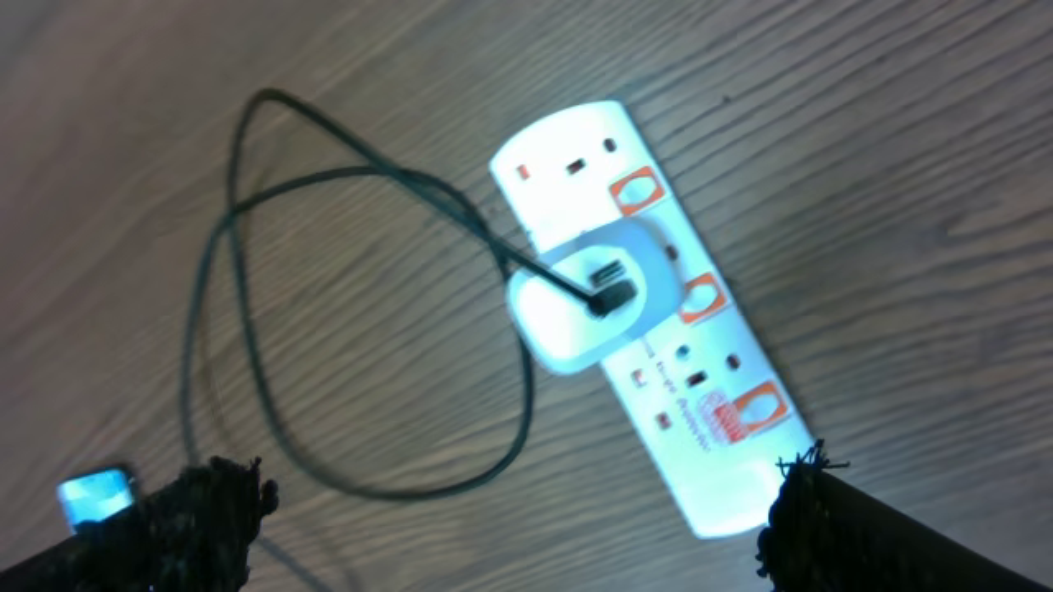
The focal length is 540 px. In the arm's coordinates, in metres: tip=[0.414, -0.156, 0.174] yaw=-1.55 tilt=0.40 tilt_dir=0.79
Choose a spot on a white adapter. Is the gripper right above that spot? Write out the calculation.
White adapter: at (703, 397)
Spot straight below the gripper: (611, 338)
Error right in the image ≈ 0.037 m
Error up in the image ≈ -0.031 m
Image right, in the arm's axes = (cos(yaw), sin(yaw)) = (cos(-1.55), sin(-1.55)) = (0.021, -1.000)
Image up, in the arm's axes = (-sin(yaw), cos(yaw)) = (1.000, 0.021)
Move = error right · image right + error up · image up = 0.037 · (0.021, -1.000) + (-0.031) · (1.000, 0.021) = (-0.030, -0.038) m
Goal = tip + move = (0.414, -0.156) + (-0.030, -0.038) = (0.384, -0.194) m
Length of the move = √((-0.030)² + (-0.038)²) = 0.048 m
Lined up (within 0.02 m)? 0.048 ≥ 0.02, so no
